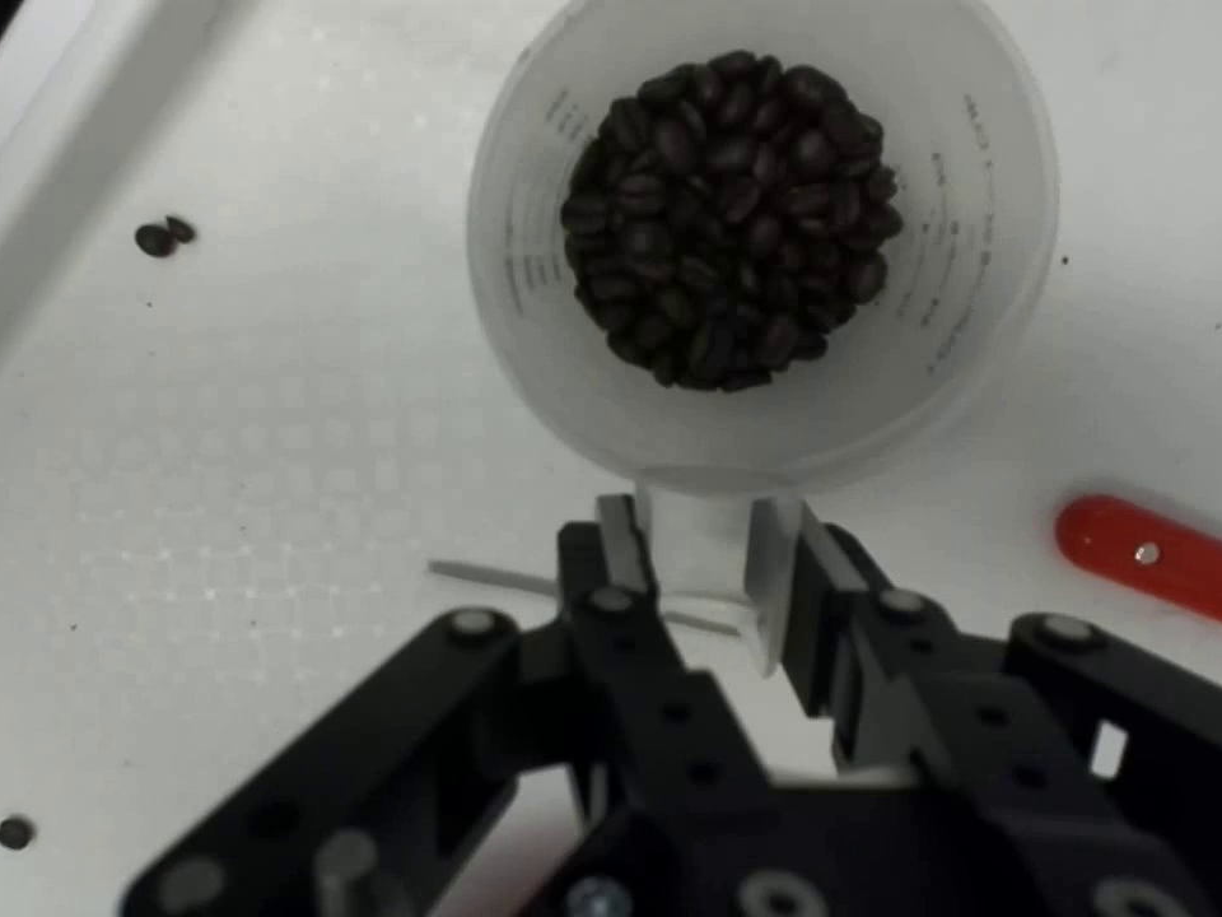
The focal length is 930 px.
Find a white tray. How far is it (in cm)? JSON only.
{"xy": [68, 581], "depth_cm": 26.1}
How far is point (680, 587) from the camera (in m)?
0.157
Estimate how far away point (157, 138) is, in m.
0.238
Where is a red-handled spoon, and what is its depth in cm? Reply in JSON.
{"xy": [1130, 545], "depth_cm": 20.3}
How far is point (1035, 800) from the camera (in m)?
0.086
